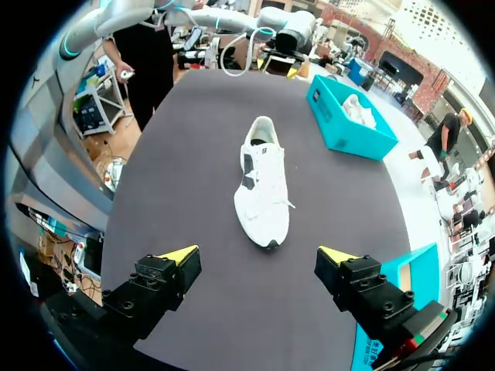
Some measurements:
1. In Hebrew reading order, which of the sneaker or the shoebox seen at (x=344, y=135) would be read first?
The shoebox.
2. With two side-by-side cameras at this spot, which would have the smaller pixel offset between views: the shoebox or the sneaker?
The shoebox.
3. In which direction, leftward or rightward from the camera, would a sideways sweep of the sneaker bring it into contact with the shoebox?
Rightward.
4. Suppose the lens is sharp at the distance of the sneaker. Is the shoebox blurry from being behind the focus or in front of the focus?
Behind the focus.
